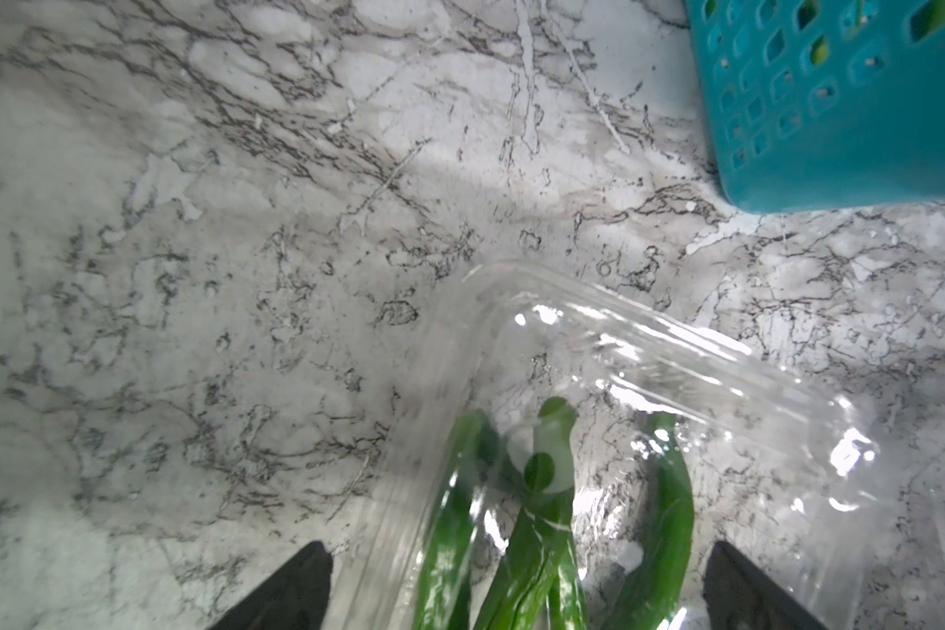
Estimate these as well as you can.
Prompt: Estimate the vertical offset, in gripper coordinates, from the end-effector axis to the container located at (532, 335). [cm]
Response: Move 2.4 centimeters up.

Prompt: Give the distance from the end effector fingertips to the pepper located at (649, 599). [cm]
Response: I'd put it at 8.0 centimeters.

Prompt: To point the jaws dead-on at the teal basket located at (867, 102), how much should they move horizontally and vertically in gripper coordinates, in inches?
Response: You'd move 3.6 inches right and 3.8 inches up.

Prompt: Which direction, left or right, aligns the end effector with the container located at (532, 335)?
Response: Should be right.

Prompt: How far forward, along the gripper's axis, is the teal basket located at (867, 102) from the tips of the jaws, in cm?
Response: 5.0 centimeters along the approach axis.

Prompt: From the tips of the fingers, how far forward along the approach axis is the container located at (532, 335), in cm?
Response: 7.1 centimeters or so.

